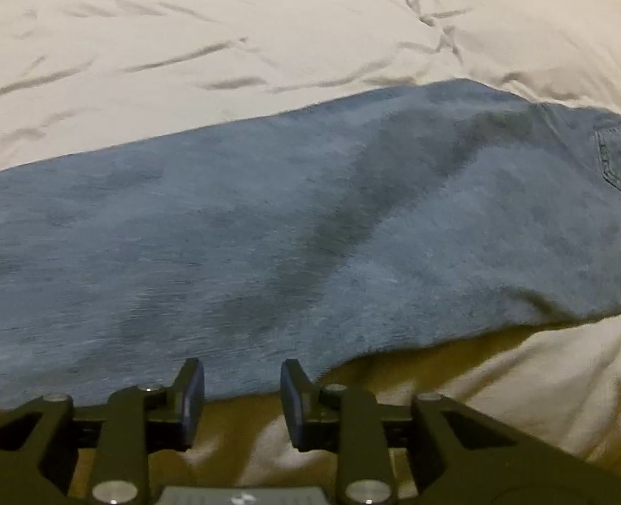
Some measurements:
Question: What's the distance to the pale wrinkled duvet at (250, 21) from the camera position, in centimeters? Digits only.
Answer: 60.6

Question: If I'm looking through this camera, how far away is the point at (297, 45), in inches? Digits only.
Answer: 21.2

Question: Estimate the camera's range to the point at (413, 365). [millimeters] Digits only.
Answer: 201

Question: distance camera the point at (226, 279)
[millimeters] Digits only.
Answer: 207

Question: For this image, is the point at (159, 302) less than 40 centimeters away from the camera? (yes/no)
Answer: yes

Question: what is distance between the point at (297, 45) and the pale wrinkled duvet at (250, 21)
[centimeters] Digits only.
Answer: 12.7

